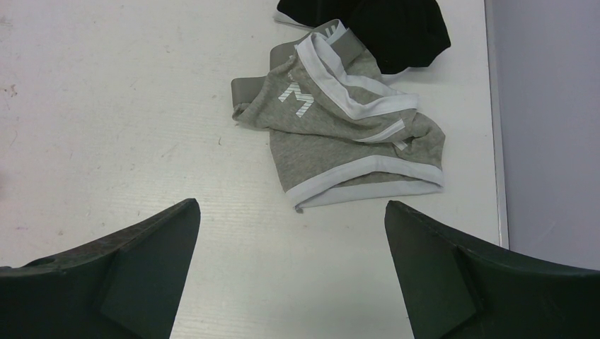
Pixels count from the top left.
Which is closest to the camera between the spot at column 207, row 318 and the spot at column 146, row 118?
The spot at column 207, row 318
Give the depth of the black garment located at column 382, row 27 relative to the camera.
13.2 in
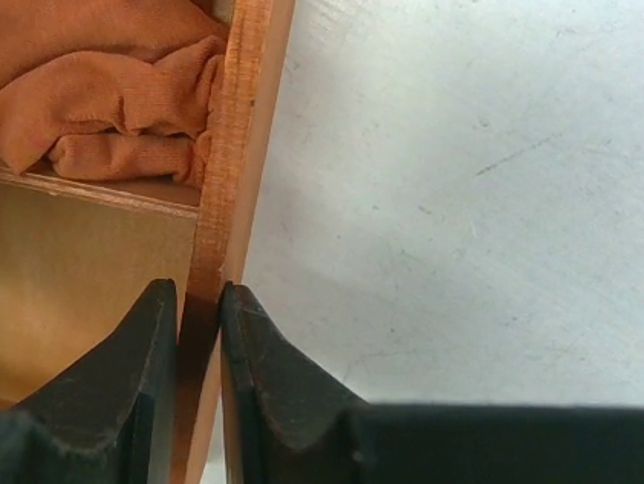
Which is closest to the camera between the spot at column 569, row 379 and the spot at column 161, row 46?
The spot at column 161, row 46
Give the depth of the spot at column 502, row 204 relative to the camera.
6.9 in
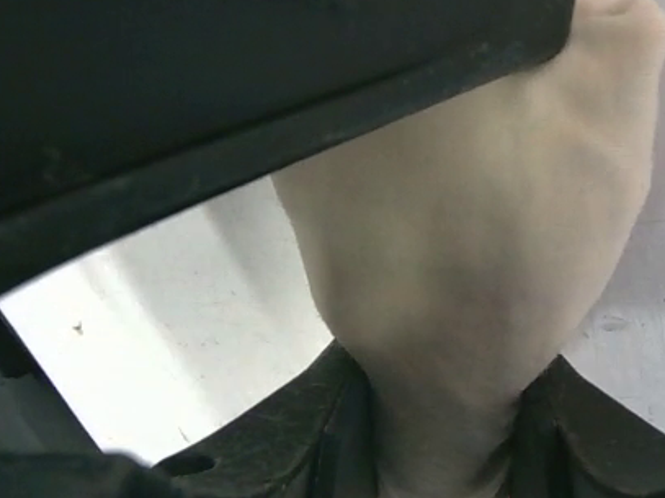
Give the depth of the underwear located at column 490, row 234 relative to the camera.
3.4 in
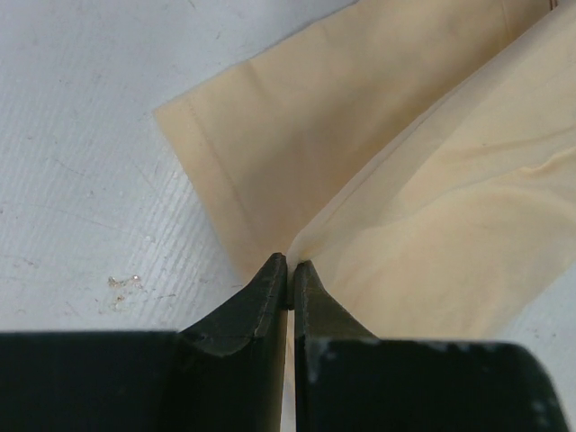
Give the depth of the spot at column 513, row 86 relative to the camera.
7.6 in
